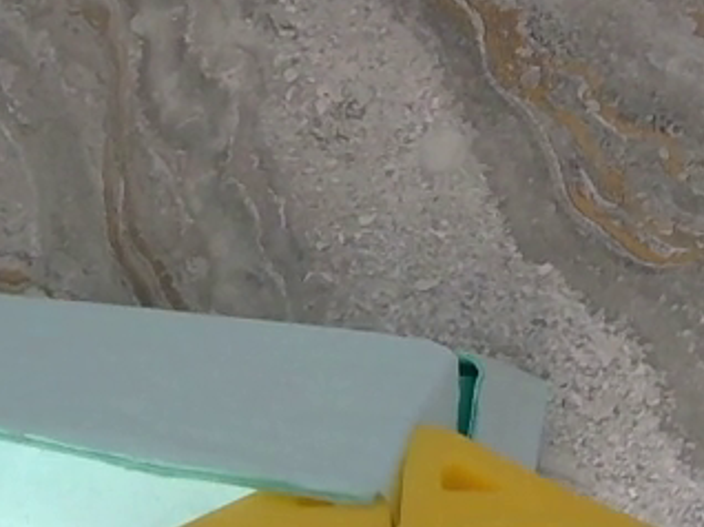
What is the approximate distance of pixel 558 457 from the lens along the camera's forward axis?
20.7 centimetres

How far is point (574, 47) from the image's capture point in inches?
8.33

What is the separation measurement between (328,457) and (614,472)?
13.5 cm

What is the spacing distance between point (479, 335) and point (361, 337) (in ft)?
0.341

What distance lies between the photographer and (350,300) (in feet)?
0.736

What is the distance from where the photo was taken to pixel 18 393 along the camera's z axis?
10.3cm

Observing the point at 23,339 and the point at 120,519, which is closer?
the point at 120,519

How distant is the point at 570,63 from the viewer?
21.2cm

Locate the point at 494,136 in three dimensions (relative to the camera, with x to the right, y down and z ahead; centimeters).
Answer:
(3.6, -3.2, 21.6)

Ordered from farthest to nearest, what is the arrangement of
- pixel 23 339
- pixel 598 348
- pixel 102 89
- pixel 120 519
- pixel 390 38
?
pixel 102 89 → pixel 390 38 → pixel 598 348 → pixel 23 339 → pixel 120 519

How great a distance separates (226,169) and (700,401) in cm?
13.3

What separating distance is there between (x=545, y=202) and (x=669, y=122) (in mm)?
35

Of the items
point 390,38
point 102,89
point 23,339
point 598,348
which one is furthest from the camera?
point 102,89

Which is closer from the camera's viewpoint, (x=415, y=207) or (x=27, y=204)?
(x=415, y=207)

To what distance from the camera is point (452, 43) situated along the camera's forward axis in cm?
22.1

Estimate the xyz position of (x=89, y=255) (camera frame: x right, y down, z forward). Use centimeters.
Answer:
(-7.4, -0.3, 24.7)

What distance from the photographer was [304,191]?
230mm

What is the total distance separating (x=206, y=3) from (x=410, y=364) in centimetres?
16.7

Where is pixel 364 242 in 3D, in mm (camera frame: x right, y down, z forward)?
(3, -6, 224)

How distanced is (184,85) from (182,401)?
0.161 meters

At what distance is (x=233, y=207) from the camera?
0.236m

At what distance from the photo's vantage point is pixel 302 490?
8.2 cm
